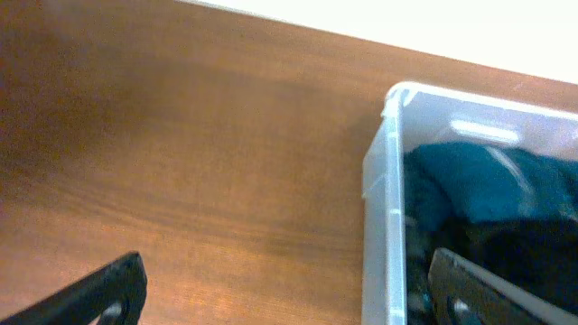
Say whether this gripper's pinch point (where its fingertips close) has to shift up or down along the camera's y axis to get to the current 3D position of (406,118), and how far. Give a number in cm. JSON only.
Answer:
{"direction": "up", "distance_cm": 9.0}

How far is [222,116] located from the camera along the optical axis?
1.457 ft

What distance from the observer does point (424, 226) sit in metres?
0.312

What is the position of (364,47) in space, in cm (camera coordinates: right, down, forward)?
(13.9, -21.7, 54.7)

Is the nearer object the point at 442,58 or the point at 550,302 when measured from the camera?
the point at 550,302

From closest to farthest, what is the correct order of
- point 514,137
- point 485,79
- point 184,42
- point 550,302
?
point 550,302
point 514,137
point 184,42
point 485,79

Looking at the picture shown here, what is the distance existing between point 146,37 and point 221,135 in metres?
0.238

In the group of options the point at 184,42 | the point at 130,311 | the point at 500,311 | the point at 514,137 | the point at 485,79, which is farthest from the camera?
the point at 485,79

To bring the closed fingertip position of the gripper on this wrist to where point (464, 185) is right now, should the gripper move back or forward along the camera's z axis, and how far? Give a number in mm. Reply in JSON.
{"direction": "forward", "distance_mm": 200}

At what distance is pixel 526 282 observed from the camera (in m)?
0.249

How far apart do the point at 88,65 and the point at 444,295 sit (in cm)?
55.5

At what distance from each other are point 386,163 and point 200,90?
1.016 feet

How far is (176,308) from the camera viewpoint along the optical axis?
32.6 centimetres

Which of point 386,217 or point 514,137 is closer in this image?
point 386,217

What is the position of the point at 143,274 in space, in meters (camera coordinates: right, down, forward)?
(-0.047, 0.036, 0.094)

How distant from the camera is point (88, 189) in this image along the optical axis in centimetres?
37.3

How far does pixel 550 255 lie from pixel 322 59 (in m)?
0.413

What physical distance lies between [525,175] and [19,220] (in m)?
0.567

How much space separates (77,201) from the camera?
365 mm

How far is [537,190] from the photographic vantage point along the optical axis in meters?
0.285

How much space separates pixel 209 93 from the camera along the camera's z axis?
1.511 feet

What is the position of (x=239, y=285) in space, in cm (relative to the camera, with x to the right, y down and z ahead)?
(-5.9, 14.4, 34.4)

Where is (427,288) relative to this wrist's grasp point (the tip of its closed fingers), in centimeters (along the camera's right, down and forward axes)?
(12.4, 7.8, 16.5)

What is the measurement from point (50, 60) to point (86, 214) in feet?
0.901

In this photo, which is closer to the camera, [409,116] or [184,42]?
[409,116]

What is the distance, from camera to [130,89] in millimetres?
446

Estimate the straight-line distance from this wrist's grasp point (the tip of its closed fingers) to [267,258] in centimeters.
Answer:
27.9
